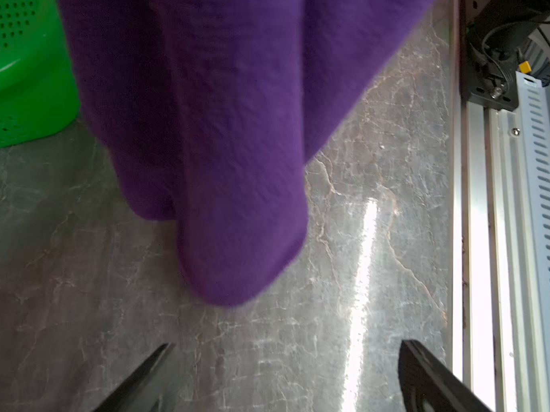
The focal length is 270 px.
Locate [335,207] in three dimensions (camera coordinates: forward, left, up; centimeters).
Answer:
(25.5, -5.9, -0.1)

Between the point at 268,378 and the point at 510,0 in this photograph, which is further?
the point at 510,0

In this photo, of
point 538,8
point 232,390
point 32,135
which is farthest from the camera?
point 538,8

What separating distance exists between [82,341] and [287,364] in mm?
151

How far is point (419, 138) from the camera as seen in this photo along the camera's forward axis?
0.957 ft

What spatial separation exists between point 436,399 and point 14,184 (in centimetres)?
31.0

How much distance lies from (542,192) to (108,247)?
44.1cm

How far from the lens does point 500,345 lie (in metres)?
0.23

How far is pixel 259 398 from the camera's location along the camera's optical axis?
202mm

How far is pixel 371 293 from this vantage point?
233 millimetres

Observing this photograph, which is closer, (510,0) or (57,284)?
(57,284)

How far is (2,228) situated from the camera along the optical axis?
22.1 cm

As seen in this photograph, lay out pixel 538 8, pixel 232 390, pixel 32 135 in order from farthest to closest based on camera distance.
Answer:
pixel 538 8 → pixel 32 135 → pixel 232 390

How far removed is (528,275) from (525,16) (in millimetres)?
259

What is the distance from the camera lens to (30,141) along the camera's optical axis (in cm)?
24.4

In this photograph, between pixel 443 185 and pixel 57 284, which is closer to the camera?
pixel 57 284

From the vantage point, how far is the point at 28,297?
0.685 ft

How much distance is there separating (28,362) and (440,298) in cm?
32.4

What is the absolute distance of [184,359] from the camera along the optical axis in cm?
20.5

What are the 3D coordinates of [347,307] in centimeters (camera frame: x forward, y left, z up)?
(22.7, -6.3, -8.1)

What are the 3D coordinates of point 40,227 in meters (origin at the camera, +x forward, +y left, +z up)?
(0.224, 0.185, -0.016)

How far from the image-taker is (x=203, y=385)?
201 millimetres

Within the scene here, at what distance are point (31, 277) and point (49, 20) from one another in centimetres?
16.8
